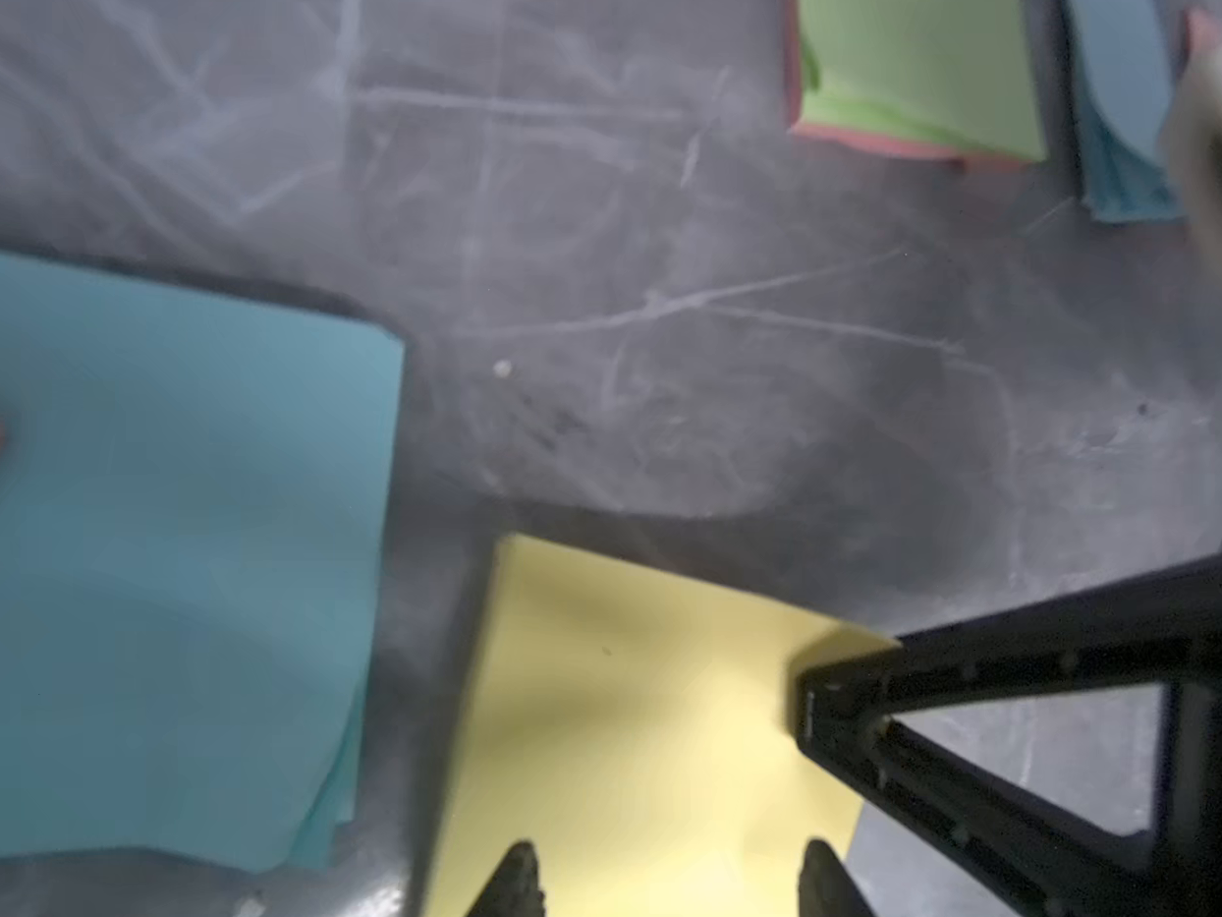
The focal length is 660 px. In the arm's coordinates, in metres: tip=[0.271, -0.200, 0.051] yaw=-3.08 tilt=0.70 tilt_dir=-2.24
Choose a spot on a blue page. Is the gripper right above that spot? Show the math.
Blue page: pixel (99, 679)
Spot straight below the gripper: (604, 802)
Gap right in the picture ≈ -0.072 m
Gap up in the picture ≈ 0.028 m
Picture right, in the arm's axes = (cos(yaw), sin(yaw)) = (cos(-3.08), sin(-3.08)) = (-0.998, -0.062)
Picture up, in the arm's axes = (-sin(yaw), cos(yaw)) = (0.062, -0.998)
Move = gap right · picture right + gap up · picture up = -0.072 · (-0.998, -0.062) + 0.028 · (0.062, -0.998) = (0.074, -0.023) m
Goal = tip + move = (0.271, -0.200) + (0.074, -0.023) = (0.345, -0.223) m
Length of the move = √(0.074² + (-0.023)²) = 0.077 m
Lined up (within 0.02 m)? 0.077 ≥ 0.02, so no
